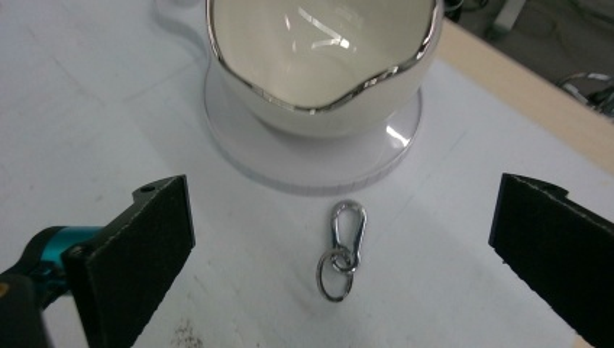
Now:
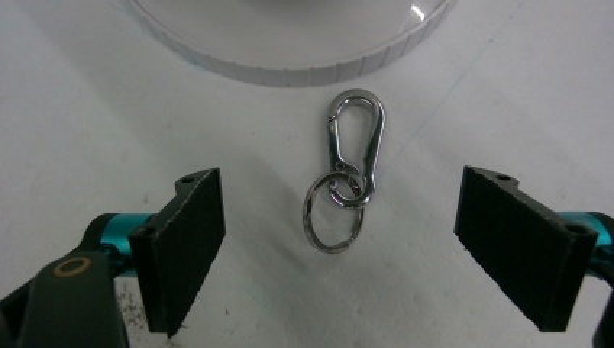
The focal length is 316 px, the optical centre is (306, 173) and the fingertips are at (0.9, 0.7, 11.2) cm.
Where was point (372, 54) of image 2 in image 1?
[358, 181]
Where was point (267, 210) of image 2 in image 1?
[289, 274]
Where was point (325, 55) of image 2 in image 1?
[331, 179]
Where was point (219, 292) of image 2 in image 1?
[252, 329]
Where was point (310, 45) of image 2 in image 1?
[323, 173]
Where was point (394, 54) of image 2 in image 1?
[372, 181]
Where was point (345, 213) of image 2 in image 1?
[341, 277]
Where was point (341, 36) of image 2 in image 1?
[340, 170]
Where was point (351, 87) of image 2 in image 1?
[346, 198]
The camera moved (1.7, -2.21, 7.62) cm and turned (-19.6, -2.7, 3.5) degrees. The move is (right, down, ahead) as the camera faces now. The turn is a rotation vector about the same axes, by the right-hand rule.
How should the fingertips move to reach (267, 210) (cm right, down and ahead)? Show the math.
Same point in image 1: (289, 274)
Lens distortion: small
With the camera's turn undone = (289, 274) rotated by (19.6, 2.7, -3.5) degrees = (307, 163)
Disparity in y = 163 - 210 = -47 px
Pixels from centre = 163 - 173 = -10 px
Depth = (focal length * move down - pixels from centre * move ahead) / disparity = (316 * (-2.21) - (-10) * 7.62) / (-47) = (-698.36 - (-76.2)) / (-47) = -622.16 / (-47) = 13.2 cm
Right of the camera = (x - centre x) * depth / focal length = (267 - 306) * 13.2 / 316 = -1.6 cm
Down from the camera = (y - centre y) * depth / focal length = (210 - 173) * 13.2 / 316 = 1.5 cm
From the fingertips = (right, down, depth) - fingertips = (-1.6, 1.5, 13.2) - (0.9, 0.7, 11.2) = (-2.5, 0.8, 2.0) cm
Between the fingers? no
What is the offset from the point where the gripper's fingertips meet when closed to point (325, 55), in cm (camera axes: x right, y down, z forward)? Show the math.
Same point in image 1: (331, 179)
Lens distortion: small
With the camera's turn undone = (331, 179) rotated by (19.6, 2.7, -3.5) degrees = (345, 65)
Disparity in x = 345 - 325 = 20 px
Pixels from centre = 345 - 306 = 39 px
Depth = (focal length * move right - pixels from centre * move ahead) / disparity = (316 * 1.7 - 39 * 7.62) / 20 = (537.2 - 297.18) / 20 = 240.02 / 20 = 12.0 cm
Right of the camera = (x - centre x) * depth / focal length = (325 - 306) * 12.0 / 316 = 0.7 cm
Down from the camera = (y - centre y) * depth / focal length = (55 - 173) * 12.0 / 316 = -4.5 cm
From the fingertips = (right, down, depth) - fingertips = (0.7, -4.5, 12.0) - (0.9, 0.7, 11.2) = (-0.2, -5.2, 0.8) cm
Between the fingers? no
